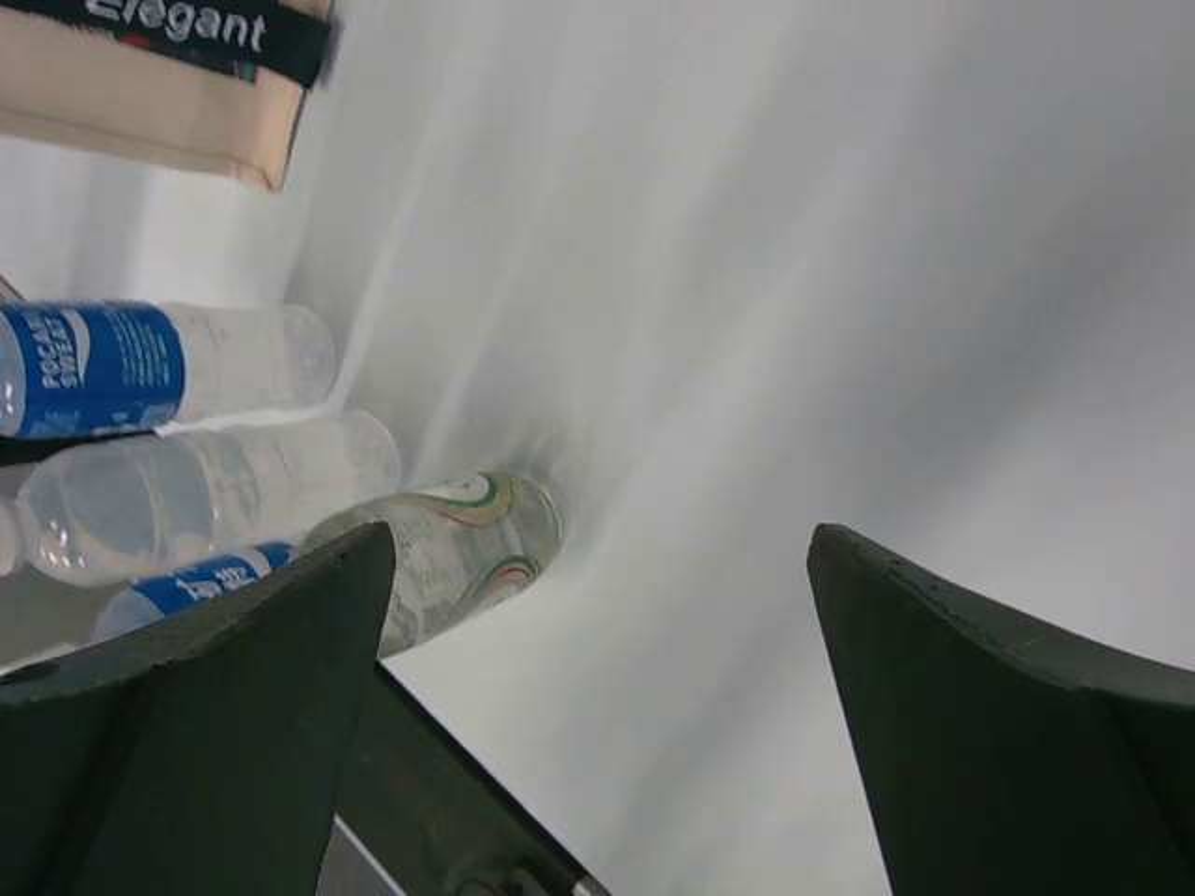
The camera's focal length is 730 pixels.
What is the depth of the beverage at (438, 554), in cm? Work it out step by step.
Actual size ≈ 5.9 cm
Edge pixels: (408, 493), (469, 615)
Size in the image = √((469 - 408)² + (615 - 493)²) = 136 px
Depth = focal length · actual size / size in the image = 730 · 5.9 / 136 = 31.7 cm
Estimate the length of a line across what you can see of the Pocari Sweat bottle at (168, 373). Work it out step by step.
Actual size ≈ 5.9 cm
Edge pixels: (168, 305), (168, 420)
Size in the image = 420 - 305 = 115 px
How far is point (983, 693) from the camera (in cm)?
8.2
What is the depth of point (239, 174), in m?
0.44
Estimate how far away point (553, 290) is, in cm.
35.9
